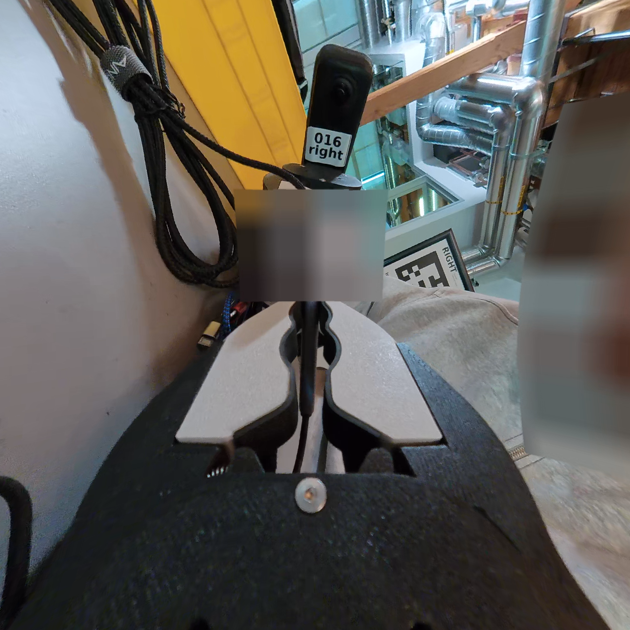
camera distance: the grey strap at (124,66) less than the white table at (68,272)?
a. Yes b. No
b
Not the pixel distance, the real one: how far is the grey strap at (124,66) from the white table at (68,272)?
a. 10.8 centimetres b. 7.2 centimetres
a
Seen from the camera, which is farther off, the yellow panel at (232,78) or the spot at (161,148)?
a. the yellow panel at (232,78) b. the spot at (161,148)
a
What depth would a depth sensor at the camera report for the spot at (447,185)?
a. 342.1 centimetres b. 233.0 centimetres
a
